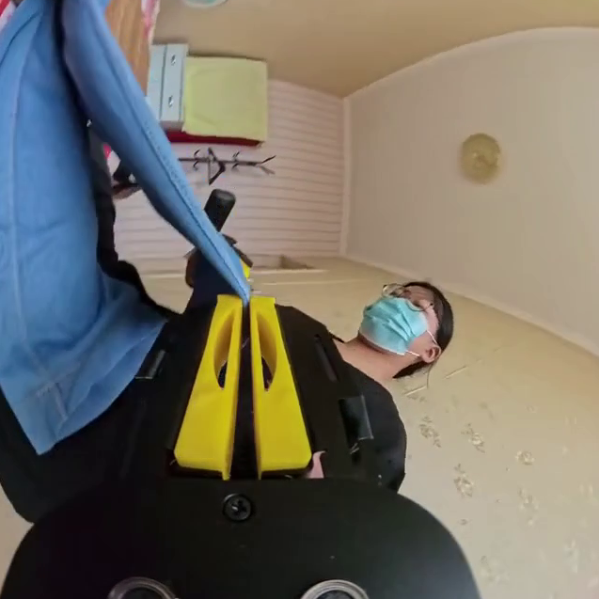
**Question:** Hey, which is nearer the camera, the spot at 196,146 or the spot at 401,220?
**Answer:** the spot at 196,146

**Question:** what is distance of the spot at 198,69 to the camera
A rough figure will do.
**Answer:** 2.0m

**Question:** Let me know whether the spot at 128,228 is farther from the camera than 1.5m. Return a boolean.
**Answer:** true

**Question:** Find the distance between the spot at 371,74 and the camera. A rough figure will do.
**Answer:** 2.5m

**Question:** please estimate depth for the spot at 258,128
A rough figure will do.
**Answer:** 2.5m

